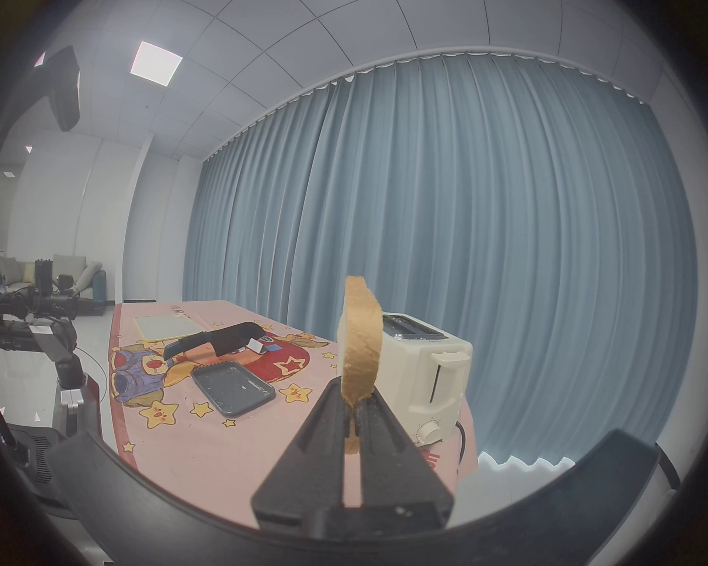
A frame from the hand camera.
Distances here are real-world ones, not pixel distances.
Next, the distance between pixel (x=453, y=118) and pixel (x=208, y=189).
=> 337.8 cm
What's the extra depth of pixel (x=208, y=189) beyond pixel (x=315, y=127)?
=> 109.4 cm
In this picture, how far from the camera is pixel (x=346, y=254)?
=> 116.3 cm
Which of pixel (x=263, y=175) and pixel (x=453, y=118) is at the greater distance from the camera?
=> pixel (x=263, y=175)
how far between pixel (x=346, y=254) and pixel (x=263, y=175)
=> 131.8 cm
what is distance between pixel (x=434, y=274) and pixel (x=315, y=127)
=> 152.9 cm
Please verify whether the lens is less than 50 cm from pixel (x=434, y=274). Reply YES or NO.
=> NO
